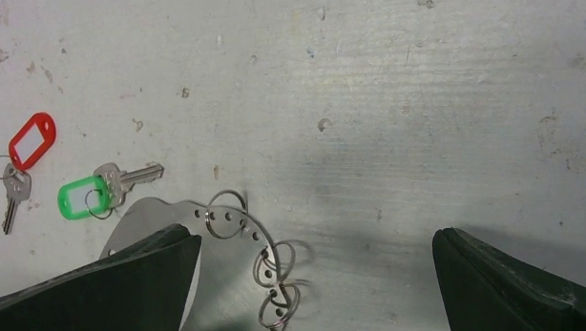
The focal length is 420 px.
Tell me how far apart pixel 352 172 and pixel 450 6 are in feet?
0.244

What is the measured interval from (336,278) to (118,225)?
138 mm

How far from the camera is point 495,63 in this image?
14.6 centimetres

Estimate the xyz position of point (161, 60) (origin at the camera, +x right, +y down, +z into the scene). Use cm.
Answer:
(-6.7, -5.4, 21.9)

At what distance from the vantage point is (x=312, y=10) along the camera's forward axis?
0.178 m

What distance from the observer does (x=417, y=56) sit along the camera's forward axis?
15.9 centimetres

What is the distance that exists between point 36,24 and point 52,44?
1.8 cm

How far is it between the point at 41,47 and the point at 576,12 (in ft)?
0.919

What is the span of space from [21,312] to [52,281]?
0.93 inches

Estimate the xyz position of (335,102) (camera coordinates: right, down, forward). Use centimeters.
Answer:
(1.8, -2.7, 17.7)

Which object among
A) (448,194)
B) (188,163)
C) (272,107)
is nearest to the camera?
(448,194)

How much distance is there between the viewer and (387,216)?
171 millimetres

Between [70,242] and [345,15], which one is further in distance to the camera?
[70,242]

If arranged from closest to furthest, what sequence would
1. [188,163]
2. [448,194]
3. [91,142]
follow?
[448,194] → [188,163] → [91,142]

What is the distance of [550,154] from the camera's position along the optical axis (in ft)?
0.460

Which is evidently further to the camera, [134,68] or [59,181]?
[59,181]

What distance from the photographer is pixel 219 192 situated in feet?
0.691

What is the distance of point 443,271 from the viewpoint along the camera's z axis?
0.130 m

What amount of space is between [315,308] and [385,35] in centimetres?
12.4

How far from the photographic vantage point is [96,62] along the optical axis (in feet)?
0.793

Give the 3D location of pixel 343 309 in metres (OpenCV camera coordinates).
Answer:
(0.023, 0.065, 0.185)

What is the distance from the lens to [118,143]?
240 millimetres

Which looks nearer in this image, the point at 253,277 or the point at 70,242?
the point at 253,277
